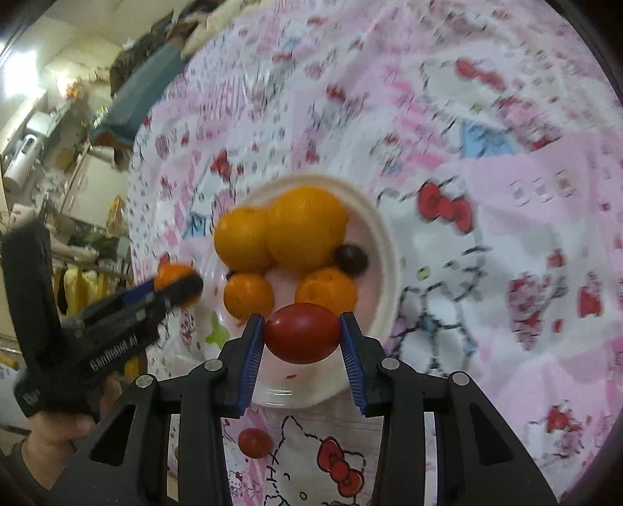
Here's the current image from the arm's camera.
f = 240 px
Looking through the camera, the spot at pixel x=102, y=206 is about 172.1 cm away.
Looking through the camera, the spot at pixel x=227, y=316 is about 22.8 cm away.
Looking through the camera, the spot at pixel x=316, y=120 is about 21.1 cm away.
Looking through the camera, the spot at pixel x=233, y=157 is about 28.3 cm away.
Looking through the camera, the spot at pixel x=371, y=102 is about 19.4 cm away.
